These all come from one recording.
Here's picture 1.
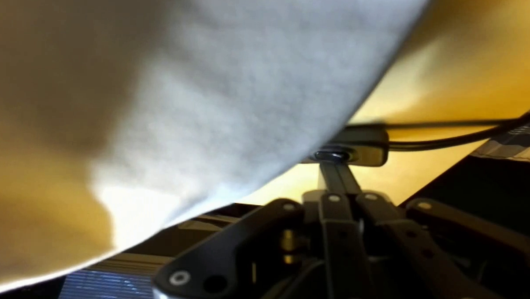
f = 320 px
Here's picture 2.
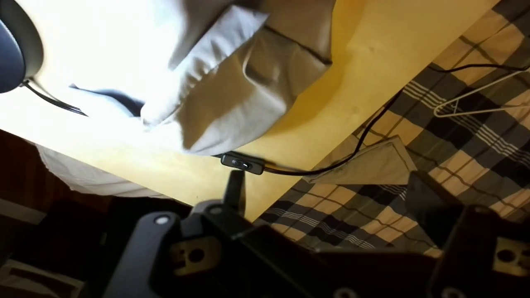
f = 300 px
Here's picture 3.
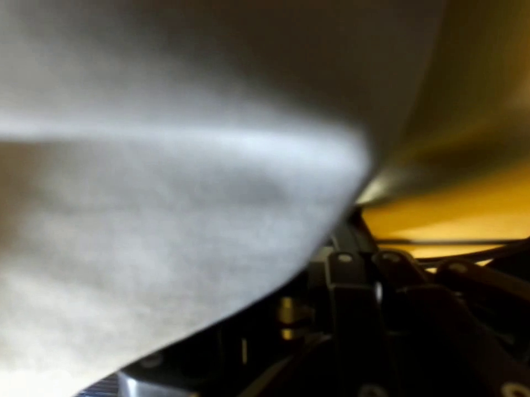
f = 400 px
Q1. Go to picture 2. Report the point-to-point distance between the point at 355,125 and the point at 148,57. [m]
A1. About 0.255 m.

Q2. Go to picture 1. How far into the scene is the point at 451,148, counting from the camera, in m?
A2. 0.196 m or so.

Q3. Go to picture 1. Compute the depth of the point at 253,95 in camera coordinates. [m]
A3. Looks like 0.069 m.

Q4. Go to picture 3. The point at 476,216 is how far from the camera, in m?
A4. That's 0.153 m.

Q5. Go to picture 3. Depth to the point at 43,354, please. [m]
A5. The depth is 0.067 m.

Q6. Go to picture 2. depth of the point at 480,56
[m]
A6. Somewhere near 0.755 m.

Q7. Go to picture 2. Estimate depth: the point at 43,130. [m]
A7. Estimated at 0.402 m.

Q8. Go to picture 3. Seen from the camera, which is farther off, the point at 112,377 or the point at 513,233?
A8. It would be the point at 513,233.

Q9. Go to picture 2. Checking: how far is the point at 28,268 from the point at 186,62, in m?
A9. approx 2.232 m

